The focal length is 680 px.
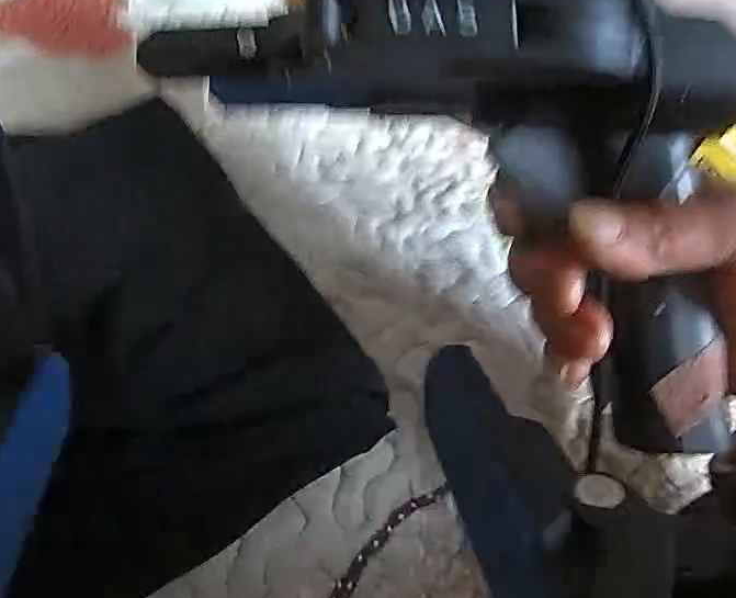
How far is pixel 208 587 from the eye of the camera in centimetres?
19.3

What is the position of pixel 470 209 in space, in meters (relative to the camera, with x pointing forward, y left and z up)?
(0.353, -0.054, 0.046)

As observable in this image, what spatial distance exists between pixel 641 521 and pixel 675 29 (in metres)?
0.132

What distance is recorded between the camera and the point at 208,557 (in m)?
0.195

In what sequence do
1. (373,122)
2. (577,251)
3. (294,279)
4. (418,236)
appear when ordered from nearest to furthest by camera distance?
(577,251) < (294,279) < (418,236) < (373,122)

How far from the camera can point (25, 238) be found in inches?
8.15

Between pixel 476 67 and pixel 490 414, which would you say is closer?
pixel 490 414

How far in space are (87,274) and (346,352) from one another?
9.4 cm

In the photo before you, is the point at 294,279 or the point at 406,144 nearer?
the point at 294,279

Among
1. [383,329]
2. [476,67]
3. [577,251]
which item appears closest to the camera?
[476,67]

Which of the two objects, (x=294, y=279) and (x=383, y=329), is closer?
(x=294, y=279)

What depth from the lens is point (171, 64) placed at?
18.5 centimetres

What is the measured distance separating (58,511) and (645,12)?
0.680 ft

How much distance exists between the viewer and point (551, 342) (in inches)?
7.96

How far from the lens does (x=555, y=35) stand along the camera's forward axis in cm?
14.8

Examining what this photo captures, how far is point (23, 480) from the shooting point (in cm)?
9.1

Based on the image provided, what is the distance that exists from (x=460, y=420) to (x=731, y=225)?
114 mm

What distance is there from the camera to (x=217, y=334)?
8.89 inches

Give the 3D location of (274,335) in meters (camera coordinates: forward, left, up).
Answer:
(0.233, 0.032, -0.013)

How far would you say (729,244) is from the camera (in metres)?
0.172

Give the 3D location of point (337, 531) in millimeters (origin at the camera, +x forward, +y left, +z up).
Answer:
(222, 8, -80)

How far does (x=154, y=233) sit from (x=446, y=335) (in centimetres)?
13.2

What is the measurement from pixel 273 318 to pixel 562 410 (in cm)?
14.2
